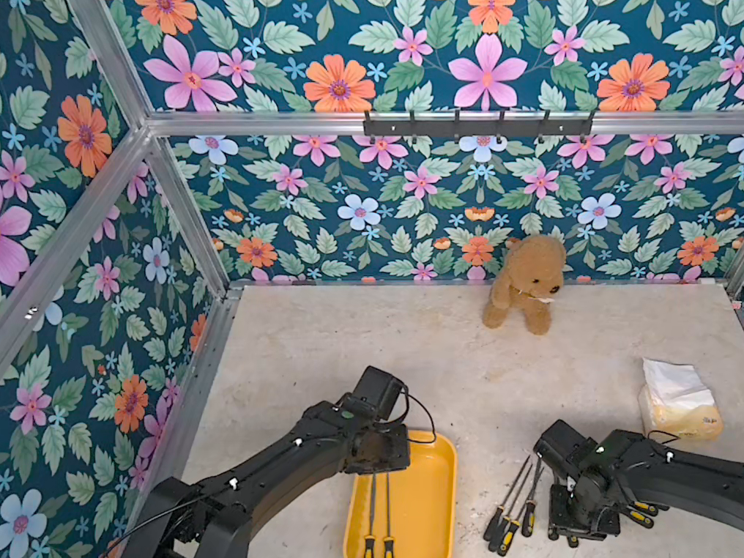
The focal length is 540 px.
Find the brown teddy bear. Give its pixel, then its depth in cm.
(529, 280), 101.8 cm
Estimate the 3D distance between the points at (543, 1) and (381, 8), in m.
0.247
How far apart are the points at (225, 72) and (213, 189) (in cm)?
25.5
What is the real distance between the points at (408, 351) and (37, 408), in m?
0.616
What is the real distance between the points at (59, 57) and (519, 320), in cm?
89.2
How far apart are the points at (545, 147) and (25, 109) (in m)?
0.807
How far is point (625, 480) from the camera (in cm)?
61.9
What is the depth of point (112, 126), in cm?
89.5
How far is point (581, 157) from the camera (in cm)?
102.8
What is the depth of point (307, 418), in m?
0.634
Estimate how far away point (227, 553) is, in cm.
43.7
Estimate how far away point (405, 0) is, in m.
0.807
